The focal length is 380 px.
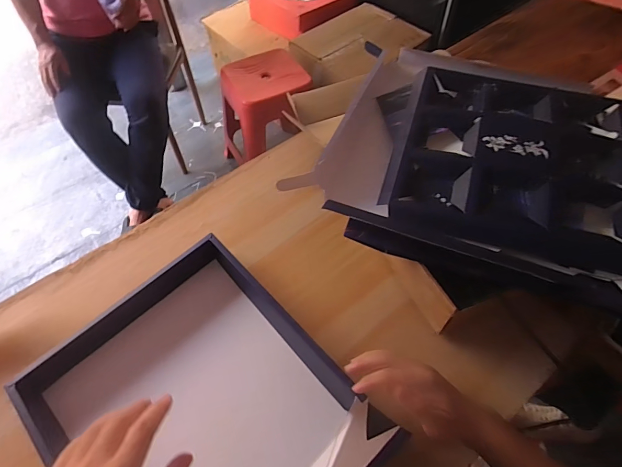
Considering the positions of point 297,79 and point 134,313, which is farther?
point 297,79

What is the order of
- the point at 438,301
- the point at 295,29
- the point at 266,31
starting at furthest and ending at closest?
1. the point at 266,31
2. the point at 295,29
3. the point at 438,301

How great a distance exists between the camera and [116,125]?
5.001 feet

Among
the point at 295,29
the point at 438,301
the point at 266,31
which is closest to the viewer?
the point at 438,301

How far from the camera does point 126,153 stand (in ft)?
4.842

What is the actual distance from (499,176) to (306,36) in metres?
1.562

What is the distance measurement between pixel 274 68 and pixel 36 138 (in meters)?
1.589

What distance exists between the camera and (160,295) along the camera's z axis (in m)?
0.619

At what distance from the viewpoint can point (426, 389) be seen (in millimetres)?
434

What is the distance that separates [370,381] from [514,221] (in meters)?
0.307

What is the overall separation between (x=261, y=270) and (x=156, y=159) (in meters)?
1.092

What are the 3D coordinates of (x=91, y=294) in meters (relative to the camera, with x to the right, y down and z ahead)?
(-0.377, 0.105, 0.640)

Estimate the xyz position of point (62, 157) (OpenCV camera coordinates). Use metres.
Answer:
(-1.383, -0.419, 2.068)

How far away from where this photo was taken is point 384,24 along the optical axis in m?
1.816

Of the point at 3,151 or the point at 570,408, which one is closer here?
the point at 570,408

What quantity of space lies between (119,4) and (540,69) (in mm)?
1325

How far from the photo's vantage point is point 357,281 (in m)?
0.611

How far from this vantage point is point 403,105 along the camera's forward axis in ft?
2.233

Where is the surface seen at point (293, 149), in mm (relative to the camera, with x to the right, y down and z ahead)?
(-37, -171, 782)

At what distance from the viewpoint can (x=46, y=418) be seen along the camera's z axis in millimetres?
501

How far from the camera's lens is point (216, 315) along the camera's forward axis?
0.623 meters

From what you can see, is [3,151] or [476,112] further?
[3,151]

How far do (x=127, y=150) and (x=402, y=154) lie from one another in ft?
4.086
